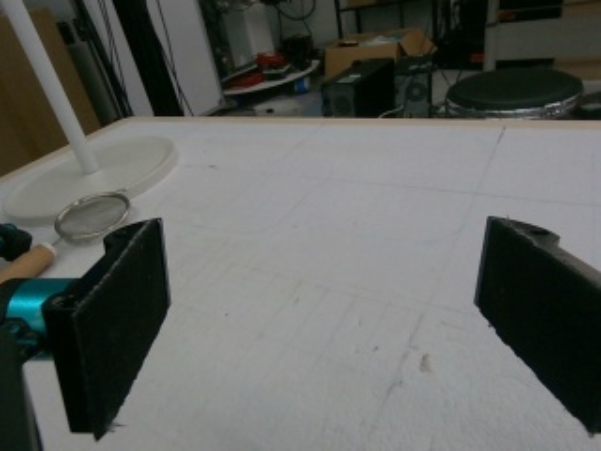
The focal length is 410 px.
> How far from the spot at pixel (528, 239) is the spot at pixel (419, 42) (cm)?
295.7
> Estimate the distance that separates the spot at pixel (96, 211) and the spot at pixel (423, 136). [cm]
33.7
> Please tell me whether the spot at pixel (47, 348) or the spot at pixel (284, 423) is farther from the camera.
spot at pixel (284, 423)
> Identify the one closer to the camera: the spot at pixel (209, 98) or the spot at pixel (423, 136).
spot at pixel (423, 136)
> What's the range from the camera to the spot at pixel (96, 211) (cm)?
39.4
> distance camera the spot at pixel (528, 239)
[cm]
8.6
